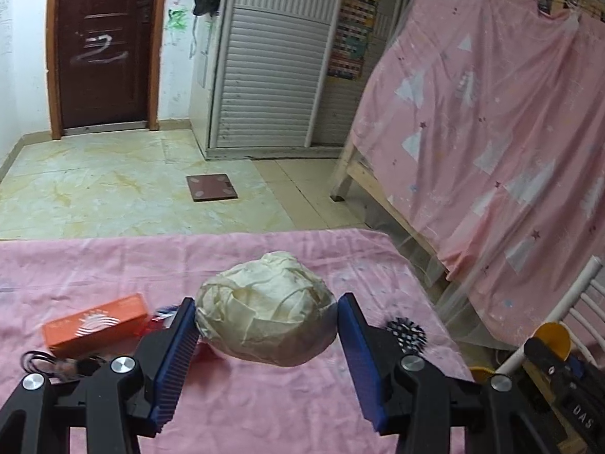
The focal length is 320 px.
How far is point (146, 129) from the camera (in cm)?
236.7
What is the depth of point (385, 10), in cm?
183.5
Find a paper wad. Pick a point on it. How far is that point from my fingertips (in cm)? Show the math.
Where the fingertips would meet: at (266, 308), depth ~ 13.1 cm
Paper wad: at (266, 320), depth ~ 9.2 cm
Forward = object depth - fingertip depth = 9.2 - 13.1 = -3.9 cm
Right of the fingertips ~ 0.0 cm
Down from the fingertips ~ -0.6 cm
Total distance = sqrt(forward**2 + right**2 + down**2) = sqrt((-3.9)**2 + 0.0**2 + (-0.6)**2) = 3.9 cm
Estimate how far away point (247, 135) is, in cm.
210.9
